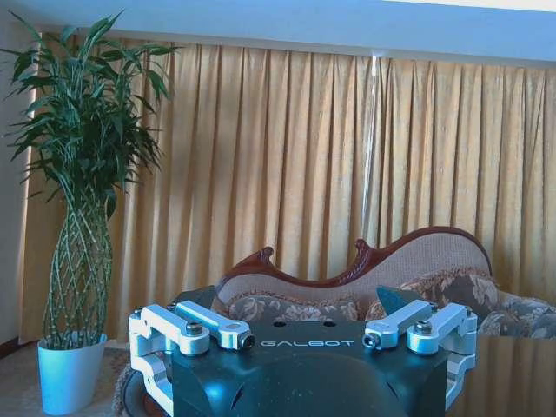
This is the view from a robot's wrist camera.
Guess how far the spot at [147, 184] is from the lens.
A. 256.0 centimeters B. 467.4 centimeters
A. 256.0 centimeters
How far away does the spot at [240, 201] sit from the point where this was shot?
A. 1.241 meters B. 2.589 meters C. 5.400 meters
B. 2.589 meters
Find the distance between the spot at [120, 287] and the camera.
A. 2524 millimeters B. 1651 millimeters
A. 2524 millimeters
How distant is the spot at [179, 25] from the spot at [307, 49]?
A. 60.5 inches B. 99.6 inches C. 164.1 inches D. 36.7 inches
D. 36.7 inches
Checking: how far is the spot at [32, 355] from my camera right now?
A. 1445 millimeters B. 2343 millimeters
B. 2343 millimeters
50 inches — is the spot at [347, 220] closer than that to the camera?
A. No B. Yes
A. No
